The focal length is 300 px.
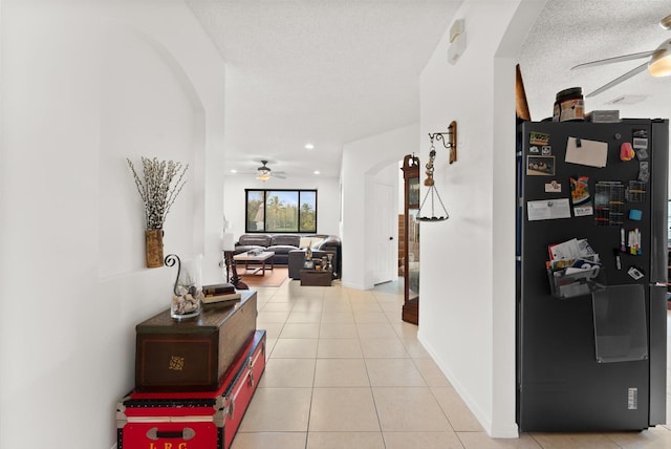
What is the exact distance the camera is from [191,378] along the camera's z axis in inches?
64.2

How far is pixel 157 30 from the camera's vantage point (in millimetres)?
1954

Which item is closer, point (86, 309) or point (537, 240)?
point (86, 309)

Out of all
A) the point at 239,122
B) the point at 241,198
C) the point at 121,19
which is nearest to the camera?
the point at 121,19

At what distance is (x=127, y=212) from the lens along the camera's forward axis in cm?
178

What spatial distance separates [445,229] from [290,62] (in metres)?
2.24

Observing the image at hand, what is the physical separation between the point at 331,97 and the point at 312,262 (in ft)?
11.5

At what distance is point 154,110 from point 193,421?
6.29ft

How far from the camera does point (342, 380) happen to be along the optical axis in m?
2.43

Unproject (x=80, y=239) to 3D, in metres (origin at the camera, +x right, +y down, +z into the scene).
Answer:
(-1.16, 0.07, 1.38)

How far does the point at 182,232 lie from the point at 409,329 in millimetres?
2669

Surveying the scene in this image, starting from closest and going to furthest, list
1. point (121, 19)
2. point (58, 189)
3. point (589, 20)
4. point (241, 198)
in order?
point (58, 189)
point (121, 19)
point (589, 20)
point (241, 198)

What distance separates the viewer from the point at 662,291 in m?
1.82

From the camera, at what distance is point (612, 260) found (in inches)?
71.2

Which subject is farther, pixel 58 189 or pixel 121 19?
pixel 121 19

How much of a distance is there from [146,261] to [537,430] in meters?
2.60

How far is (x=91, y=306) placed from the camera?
143cm

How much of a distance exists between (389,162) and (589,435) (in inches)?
175

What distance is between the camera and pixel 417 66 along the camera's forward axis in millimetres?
3176

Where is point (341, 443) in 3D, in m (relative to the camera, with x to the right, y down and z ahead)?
(0.03, 1.26, 1.75)

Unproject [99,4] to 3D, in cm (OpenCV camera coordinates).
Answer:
(-116, -107, 149)

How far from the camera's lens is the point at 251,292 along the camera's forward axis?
2.43 metres

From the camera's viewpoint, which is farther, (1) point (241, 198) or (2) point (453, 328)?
(1) point (241, 198)
